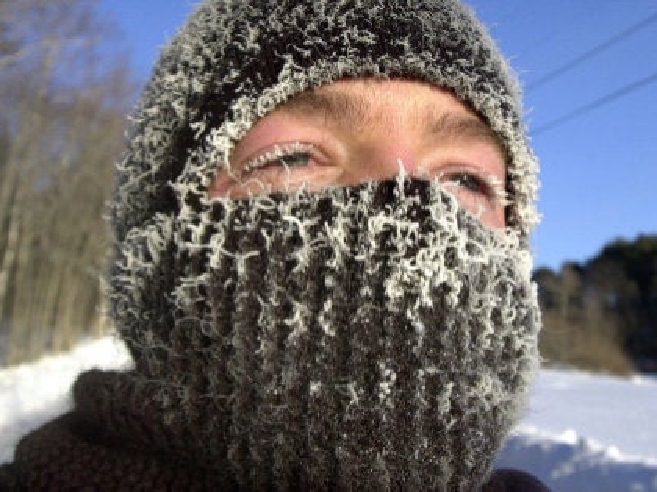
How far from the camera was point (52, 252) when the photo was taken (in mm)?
22395

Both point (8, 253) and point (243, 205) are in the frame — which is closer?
point (243, 205)

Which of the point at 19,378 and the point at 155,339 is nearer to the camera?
the point at 155,339

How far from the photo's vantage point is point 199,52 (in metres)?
1.35

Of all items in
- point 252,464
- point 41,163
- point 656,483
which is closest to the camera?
point 252,464

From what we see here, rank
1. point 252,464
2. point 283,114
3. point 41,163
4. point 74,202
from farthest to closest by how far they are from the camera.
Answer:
point 74,202, point 41,163, point 283,114, point 252,464

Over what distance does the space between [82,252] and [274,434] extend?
25.8m

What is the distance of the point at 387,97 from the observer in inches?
47.3

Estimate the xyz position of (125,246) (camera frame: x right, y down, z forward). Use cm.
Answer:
(-38, 0, 128)

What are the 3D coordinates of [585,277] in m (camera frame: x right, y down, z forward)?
(11.59, 1.41, 28.57)

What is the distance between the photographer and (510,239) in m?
1.16

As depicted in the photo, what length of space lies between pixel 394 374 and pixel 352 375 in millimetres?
60

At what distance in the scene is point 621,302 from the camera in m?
29.8

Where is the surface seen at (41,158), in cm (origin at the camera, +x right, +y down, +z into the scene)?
(-703, -216, 1686)

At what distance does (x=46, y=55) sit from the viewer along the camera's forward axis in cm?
1381

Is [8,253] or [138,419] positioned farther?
[8,253]

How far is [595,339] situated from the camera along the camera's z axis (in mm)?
16817

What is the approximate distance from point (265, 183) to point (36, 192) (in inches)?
713

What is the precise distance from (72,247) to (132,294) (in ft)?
78.7

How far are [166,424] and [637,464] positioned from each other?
3.15 meters

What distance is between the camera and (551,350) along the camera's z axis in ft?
33.7

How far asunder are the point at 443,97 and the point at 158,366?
0.72 metres

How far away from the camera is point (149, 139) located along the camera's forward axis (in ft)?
4.34
